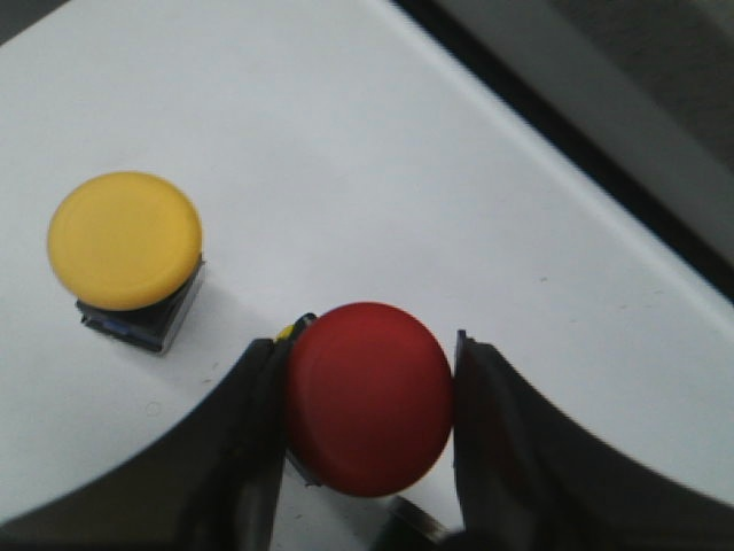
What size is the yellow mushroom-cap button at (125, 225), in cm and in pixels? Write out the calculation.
Physical size ≈ 3.8 cm
Edges: (125, 171), (125, 310)
Size in pixels = 310 - 171 = 139 px
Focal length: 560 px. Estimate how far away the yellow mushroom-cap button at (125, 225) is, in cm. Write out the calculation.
Depth = focal length × physical size / size in pixels = 560 × 3.8 / 139 = 15.3 cm
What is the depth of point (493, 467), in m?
0.09
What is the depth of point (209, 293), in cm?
22.6
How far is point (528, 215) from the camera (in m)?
0.28
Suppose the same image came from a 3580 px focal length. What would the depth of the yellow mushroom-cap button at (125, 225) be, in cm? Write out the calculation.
Depth = focal length × physical size / size in pixels = 3580 × 3.8 / 139 = 97.9 cm
